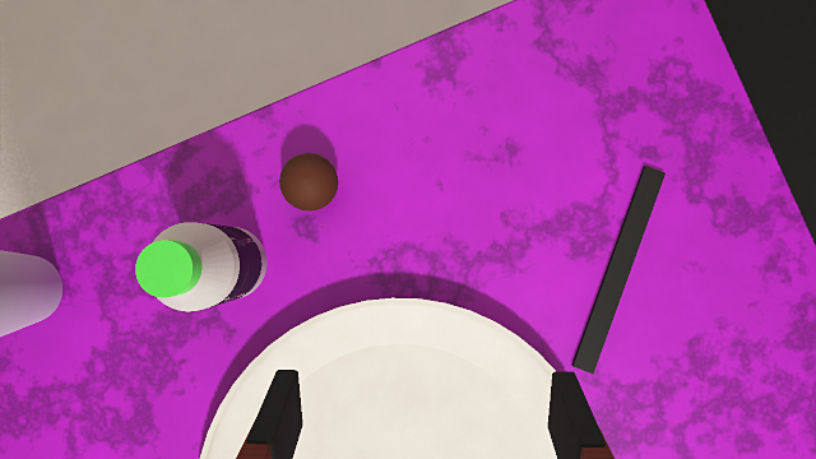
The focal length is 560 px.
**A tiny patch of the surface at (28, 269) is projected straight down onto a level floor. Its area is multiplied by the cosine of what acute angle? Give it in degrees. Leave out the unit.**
83

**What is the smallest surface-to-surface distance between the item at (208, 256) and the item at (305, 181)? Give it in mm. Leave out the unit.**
36

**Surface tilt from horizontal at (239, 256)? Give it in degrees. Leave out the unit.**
89

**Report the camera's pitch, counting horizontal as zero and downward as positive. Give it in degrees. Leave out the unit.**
88

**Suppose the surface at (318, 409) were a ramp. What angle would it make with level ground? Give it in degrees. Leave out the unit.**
0

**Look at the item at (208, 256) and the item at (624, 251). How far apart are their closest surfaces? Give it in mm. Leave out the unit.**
229

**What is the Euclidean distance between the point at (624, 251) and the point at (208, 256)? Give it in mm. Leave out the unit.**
279

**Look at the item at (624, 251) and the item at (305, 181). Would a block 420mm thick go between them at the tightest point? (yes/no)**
no

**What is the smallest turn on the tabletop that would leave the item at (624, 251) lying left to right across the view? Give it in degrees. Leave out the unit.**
70

